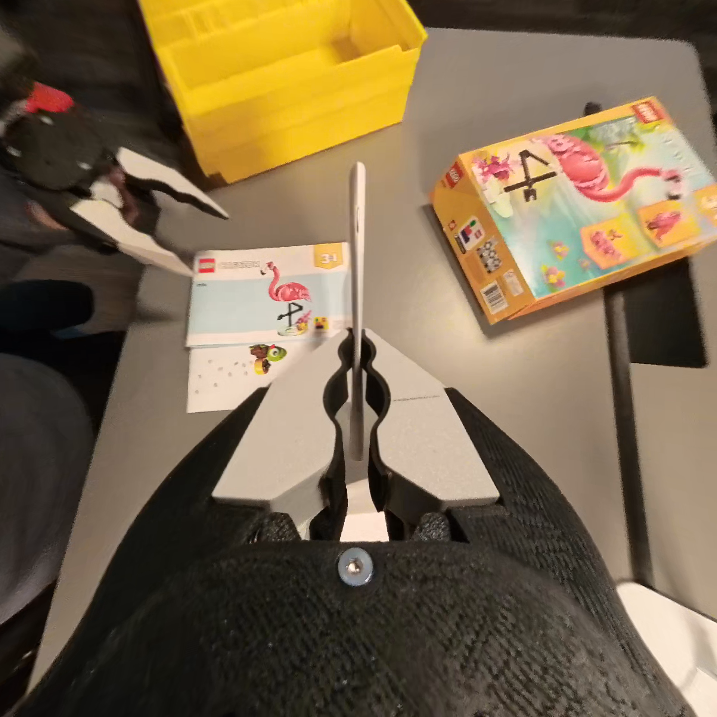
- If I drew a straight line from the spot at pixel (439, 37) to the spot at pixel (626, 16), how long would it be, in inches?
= 76.1
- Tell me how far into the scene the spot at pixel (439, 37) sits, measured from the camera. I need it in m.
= 0.472
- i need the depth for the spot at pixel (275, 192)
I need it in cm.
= 40.9
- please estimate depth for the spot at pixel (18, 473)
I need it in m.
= 0.321
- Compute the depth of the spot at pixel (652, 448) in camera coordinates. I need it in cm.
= 33.3
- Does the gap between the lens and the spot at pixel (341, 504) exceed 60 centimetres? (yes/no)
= no
